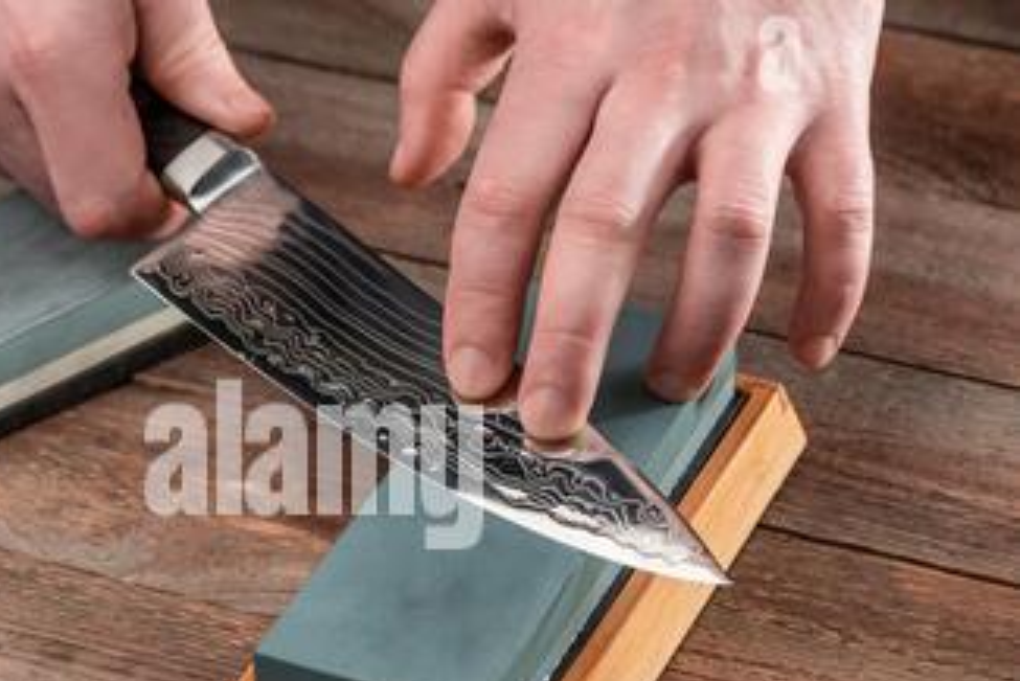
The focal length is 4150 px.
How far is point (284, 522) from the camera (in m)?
1.12
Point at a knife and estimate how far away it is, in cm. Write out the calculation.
Position in the image: (378, 353)
Edge pixels: (133, 95), (723, 579)
Size in the image = sqrt((723 - 133)**2 + (579 - 95)**2) = 763 px
True size ~ 20.0 cm
Distance = focal length * true size / size in the image = 4150 * 20.0 / 763 = 108.8 cm
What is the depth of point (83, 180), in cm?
112.9
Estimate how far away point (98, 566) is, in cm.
110.4
